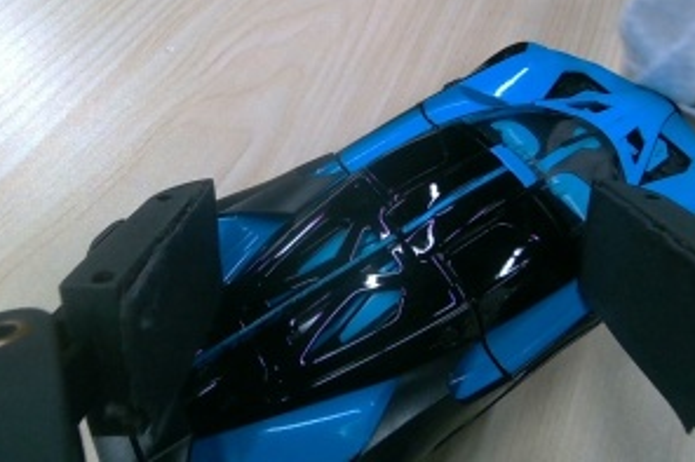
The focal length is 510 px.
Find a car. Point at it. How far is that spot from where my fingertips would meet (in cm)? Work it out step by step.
Where the fingertips would meet: at (396, 214), depth ≈ 11.4 cm
Car: at (402, 303), depth ≈ 9.4 cm
Forward = object depth − fingertip depth = 9.4 − 11.4 = -2.0 cm
Right of the fingertips ≈ 0.0 cm
Down from the fingertips ≈ 1.5 cm
Straight-line distance = √(forward² + right² + down²) = √((-2.0)² + 0.0² + 1.5²) = 2.5 cm
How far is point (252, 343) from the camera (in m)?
0.08
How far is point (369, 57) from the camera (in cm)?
17.2
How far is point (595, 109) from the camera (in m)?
0.13
